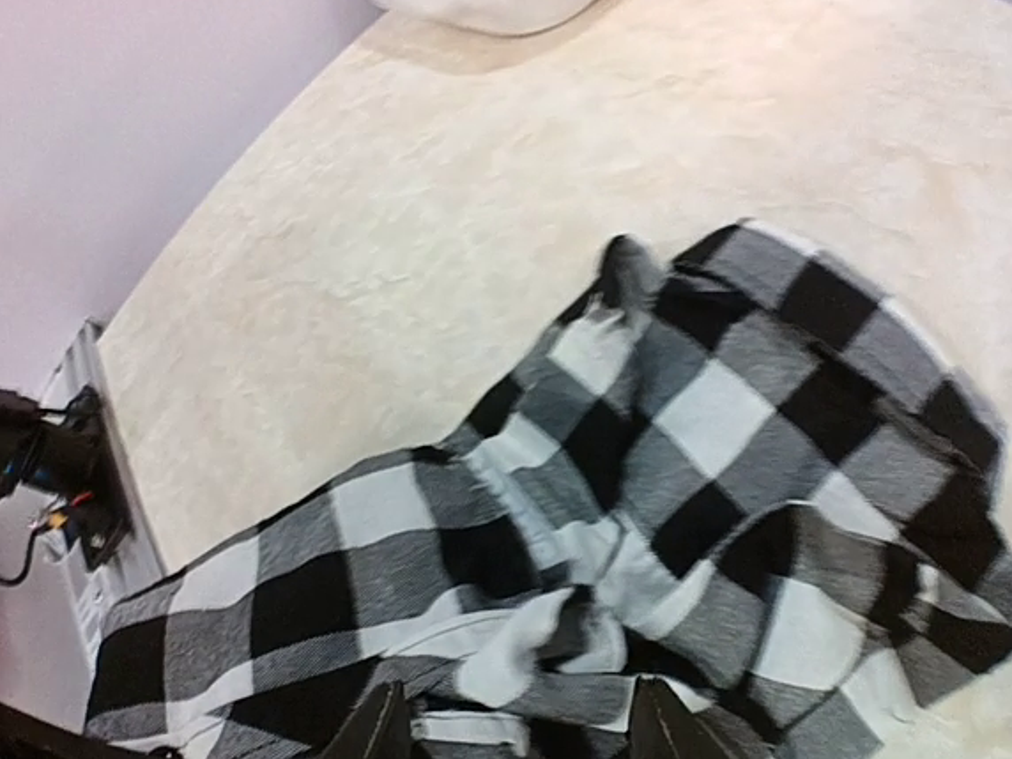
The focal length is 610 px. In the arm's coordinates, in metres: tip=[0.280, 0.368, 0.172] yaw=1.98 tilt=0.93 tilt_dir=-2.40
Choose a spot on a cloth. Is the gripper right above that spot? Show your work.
Cloth: at (613, 482)
Going straight down, the gripper lands at: (676, 670)
Error right in the picture: about -0.017 m
Error up in the picture: about 0.079 m
Picture right, in the arm's axes = (cos(yaw), sin(yaw)) = (cos(1.98), sin(1.98)) = (-0.398, 0.917)
Picture up, in the arm's axes = (-sin(yaw), cos(yaw)) = (-0.917, -0.398)
Move = error right * picture right + error up * picture up = -0.017 * (-0.398, 0.917) + 0.079 * (-0.917, -0.398) = (-0.066, -0.047) m
Goal = tip + move = (0.280, 0.368) + (-0.066, -0.047) = (0.214, 0.321) m
Length of the move = sqrt((-0.066)^2 + (-0.047)^2) = 0.081 m
Lined up (within 0.02 m)? 0.081 >= 0.02, so no
